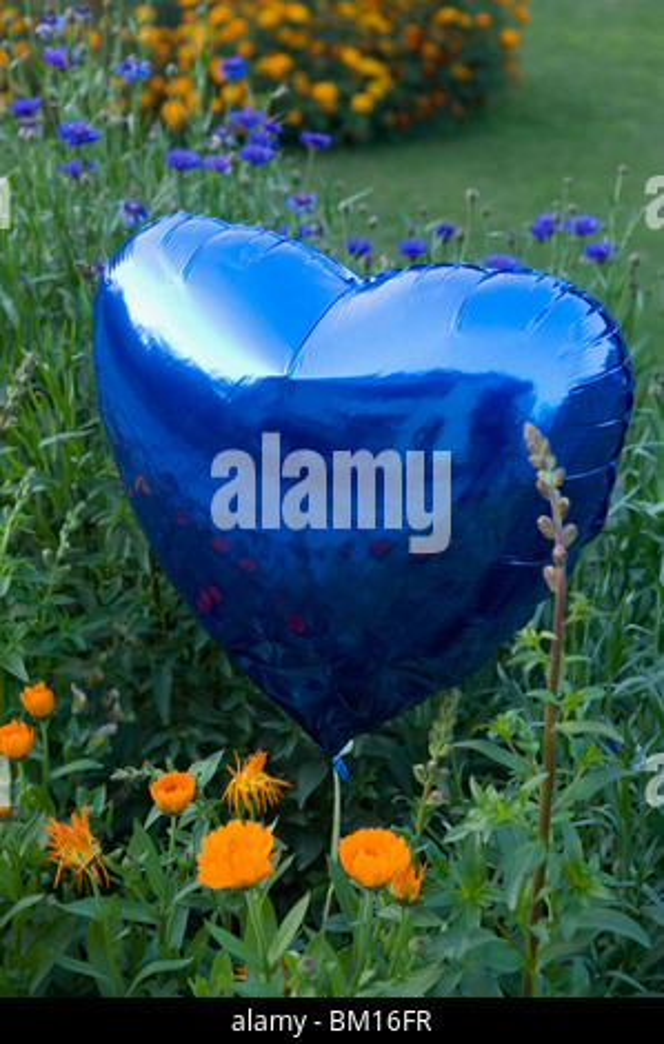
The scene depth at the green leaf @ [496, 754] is 1.40 m.
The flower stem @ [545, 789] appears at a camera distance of 1.38 m.
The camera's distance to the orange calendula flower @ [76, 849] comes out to 1.49 m.
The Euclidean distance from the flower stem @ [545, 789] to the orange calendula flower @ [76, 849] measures 0.35 m.
